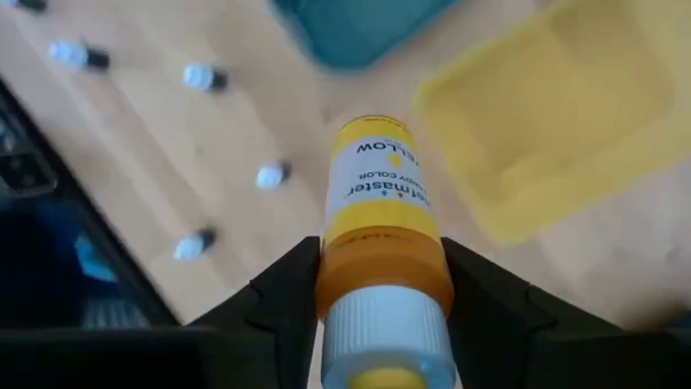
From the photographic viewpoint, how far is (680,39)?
27.4cm

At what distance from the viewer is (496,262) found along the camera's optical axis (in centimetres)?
32.1

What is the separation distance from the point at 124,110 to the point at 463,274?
35.9cm

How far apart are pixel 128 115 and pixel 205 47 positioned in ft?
0.321

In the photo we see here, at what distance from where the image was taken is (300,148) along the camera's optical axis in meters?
0.325

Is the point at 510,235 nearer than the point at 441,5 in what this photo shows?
No

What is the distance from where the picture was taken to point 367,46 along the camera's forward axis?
0.984 feet

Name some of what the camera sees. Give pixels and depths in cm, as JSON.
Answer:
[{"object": "yellow bottle", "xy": [375, 210], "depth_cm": 9.3}, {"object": "yellow tray", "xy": [565, 113], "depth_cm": 29.3}]

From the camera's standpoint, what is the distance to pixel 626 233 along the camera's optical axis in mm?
303

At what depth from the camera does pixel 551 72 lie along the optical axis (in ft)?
0.948

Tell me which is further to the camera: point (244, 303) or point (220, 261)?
point (220, 261)

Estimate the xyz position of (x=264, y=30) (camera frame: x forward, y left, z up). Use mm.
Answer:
(312, 68, 138)

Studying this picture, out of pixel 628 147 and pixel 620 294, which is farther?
pixel 620 294

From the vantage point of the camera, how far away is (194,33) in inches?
12.59

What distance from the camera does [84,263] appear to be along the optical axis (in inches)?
14.69

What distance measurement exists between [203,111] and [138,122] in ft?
0.215

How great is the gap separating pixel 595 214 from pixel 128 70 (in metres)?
0.422

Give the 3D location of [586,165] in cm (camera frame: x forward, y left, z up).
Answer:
(29.8, -19.4, 2.3)
